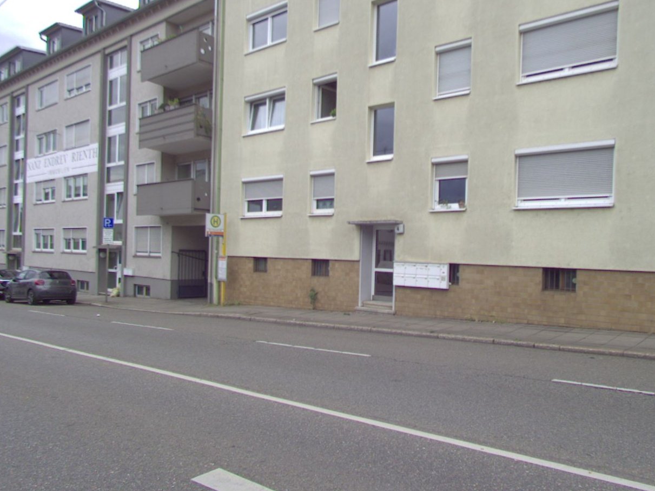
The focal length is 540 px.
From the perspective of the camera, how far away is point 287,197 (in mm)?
18083

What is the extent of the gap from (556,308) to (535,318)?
0.54 metres

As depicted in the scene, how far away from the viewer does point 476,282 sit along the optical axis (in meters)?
13.3

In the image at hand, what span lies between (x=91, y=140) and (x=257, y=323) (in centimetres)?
1789

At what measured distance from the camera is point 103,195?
2740cm

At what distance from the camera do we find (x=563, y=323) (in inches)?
466

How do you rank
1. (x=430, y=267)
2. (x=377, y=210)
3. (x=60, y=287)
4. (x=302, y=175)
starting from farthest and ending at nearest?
(x=60, y=287) → (x=302, y=175) → (x=377, y=210) → (x=430, y=267)

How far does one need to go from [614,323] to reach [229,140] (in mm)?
14364

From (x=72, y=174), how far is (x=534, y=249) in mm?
25646

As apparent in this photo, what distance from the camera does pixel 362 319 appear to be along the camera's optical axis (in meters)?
14.7

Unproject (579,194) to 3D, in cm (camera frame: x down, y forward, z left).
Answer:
(-111, 1182, -563)

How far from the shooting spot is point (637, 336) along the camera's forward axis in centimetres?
1049

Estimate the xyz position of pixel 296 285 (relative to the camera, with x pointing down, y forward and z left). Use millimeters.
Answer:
(1286, 17700, 993)

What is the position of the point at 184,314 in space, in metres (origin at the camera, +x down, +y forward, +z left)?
(2.26, 18.20, 4.76)

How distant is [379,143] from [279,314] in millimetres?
6128

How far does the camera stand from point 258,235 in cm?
1898

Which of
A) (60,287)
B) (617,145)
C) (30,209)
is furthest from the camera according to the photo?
(30,209)

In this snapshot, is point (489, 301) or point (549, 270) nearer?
point (549, 270)

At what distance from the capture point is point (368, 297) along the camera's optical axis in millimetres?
15986

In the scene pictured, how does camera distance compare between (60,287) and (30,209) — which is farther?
(30,209)

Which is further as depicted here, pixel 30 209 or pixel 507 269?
pixel 30 209

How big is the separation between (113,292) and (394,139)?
55.1 ft

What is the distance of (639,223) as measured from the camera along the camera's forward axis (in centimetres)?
1086
